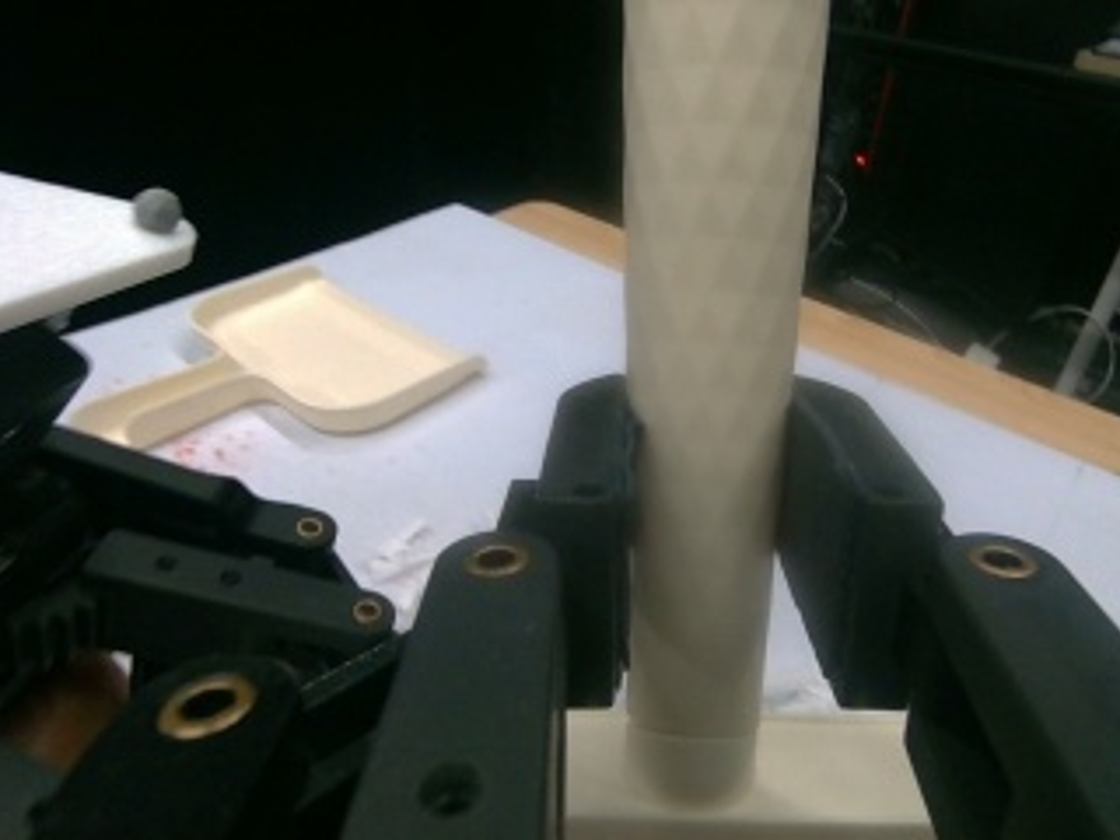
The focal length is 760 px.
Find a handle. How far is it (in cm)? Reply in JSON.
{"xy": [134, 418], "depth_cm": 37.3}
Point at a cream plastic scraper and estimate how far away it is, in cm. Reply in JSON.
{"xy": [316, 355], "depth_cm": 45.4}
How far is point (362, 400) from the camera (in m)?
0.42
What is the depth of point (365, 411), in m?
0.39
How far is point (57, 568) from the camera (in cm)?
12.6
